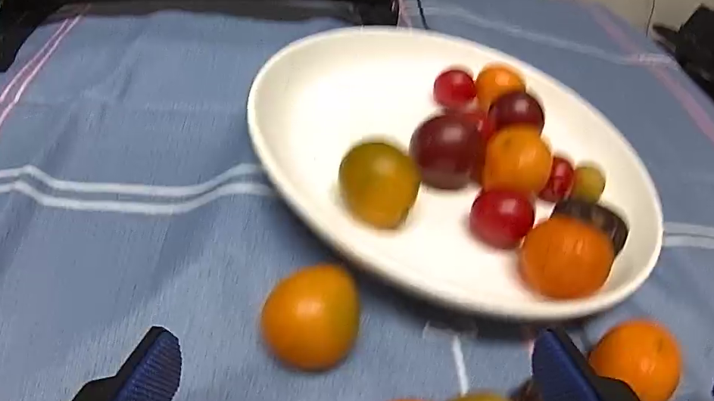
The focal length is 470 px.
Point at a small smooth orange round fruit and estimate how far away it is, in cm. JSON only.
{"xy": [309, 315], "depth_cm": 16.1}
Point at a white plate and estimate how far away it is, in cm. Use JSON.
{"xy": [334, 90], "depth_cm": 29.9}
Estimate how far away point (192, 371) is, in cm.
16.3
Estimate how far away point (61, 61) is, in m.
0.299
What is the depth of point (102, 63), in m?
0.304
